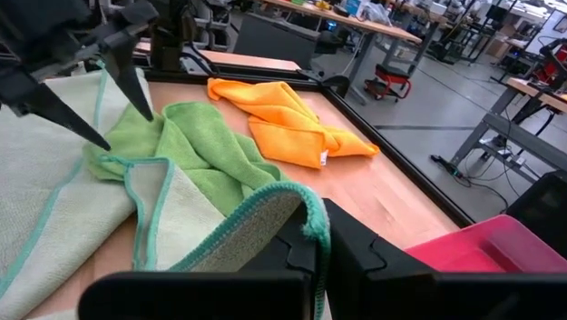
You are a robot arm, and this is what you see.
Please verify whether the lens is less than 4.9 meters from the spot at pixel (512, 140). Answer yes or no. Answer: yes
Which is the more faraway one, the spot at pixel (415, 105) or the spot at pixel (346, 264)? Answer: the spot at pixel (415, 105)
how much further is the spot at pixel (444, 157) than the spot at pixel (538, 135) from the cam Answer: 0.52 meters
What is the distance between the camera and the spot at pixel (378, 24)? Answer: 2.76 meters
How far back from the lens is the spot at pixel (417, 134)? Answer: 2.95 meters
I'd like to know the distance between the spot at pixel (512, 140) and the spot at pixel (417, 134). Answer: 0.83 meters
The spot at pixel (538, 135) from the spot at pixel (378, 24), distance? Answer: 1.62 meters
